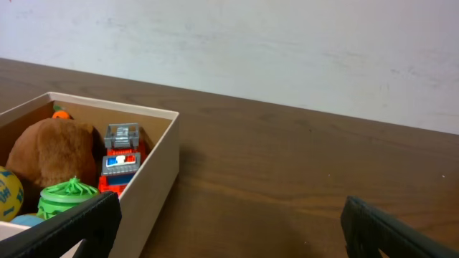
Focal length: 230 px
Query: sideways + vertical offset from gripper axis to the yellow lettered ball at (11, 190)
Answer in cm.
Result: It's 19.0 centimetres left and 6.3 centimetres down in the gripper's frame.
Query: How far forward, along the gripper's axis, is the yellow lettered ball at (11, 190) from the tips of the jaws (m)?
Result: Around 0.088 metres to go.
